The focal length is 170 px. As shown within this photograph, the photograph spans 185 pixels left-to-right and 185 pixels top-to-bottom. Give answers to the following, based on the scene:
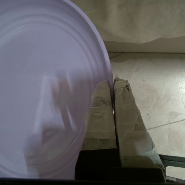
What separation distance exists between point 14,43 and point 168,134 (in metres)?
0.609

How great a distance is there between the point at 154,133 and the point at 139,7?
1.651 ft

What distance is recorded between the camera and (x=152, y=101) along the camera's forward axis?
2.092ft

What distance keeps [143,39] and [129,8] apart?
9.3 centimetres

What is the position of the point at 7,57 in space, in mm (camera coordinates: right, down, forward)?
(-92, -38, 182)

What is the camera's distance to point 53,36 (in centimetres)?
16.3

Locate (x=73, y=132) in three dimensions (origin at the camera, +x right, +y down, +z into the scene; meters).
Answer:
(-0.019, 0.039, 0.165)

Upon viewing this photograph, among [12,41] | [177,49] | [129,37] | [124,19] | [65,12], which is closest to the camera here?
[65,12]

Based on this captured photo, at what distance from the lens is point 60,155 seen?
0.550 feet

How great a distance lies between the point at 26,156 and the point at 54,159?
0.033 metres

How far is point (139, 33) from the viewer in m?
0.321

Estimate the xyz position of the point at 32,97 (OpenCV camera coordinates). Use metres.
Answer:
(-0.064, 0.005, 0.180)

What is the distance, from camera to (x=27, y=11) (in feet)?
0.539

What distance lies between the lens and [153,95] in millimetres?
636

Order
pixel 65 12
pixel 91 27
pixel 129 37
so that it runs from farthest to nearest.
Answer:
pixel 129 37, pixel 65 12, pixel 91 27

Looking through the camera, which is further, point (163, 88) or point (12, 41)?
point (163, 88)

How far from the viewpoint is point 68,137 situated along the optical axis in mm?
167

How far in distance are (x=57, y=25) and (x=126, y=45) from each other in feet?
1.430

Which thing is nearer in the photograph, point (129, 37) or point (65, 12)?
point (65, 12)

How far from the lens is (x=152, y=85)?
638mm

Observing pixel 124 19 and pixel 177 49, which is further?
pixel 177 49

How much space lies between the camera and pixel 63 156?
0.166 m
